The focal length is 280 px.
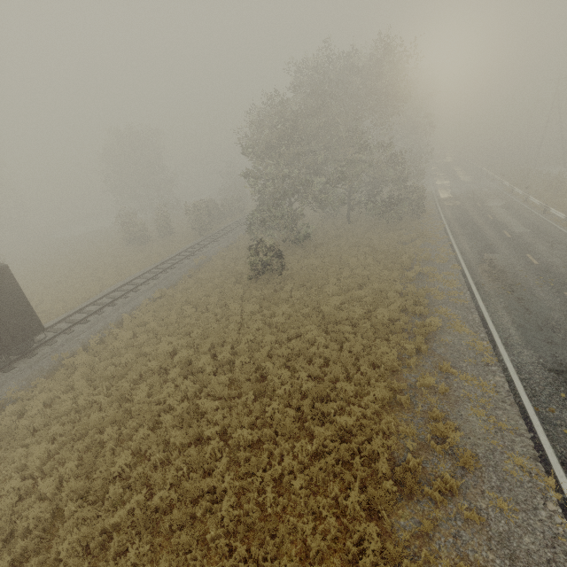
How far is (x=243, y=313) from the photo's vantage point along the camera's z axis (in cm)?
1670

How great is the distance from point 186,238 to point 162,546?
30900mm

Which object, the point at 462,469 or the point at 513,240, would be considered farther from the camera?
the point at 513,240

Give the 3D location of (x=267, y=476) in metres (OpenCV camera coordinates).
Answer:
(-0.45, 5.29, 7.78)

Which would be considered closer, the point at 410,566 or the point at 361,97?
the point at 410,566

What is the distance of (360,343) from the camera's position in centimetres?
1255

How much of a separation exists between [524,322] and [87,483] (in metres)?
17.0

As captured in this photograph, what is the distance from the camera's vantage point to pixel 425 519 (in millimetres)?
6336

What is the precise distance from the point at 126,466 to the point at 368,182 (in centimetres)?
2998

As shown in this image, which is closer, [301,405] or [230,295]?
[301,405]

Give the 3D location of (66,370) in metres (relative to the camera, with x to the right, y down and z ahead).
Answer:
(-10.63, 4.27, 13.86)

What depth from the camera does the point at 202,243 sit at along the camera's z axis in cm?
3044

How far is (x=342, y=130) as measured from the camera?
22703 millimetres

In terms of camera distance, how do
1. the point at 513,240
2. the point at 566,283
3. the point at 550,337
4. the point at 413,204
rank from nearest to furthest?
the point at 550,337 < the point at 566,283 < the point at 513,240 < the point at 413,204

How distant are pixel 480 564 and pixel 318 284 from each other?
14.0 meters

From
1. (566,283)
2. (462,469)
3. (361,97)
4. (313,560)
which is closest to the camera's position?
(313,560)

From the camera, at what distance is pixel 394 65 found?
2320 centimetres

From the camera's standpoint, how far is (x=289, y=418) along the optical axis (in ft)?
29.9

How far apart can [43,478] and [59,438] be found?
1283mm

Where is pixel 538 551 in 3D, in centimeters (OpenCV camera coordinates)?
(532, 560, 592)

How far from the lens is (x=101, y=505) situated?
319 inches
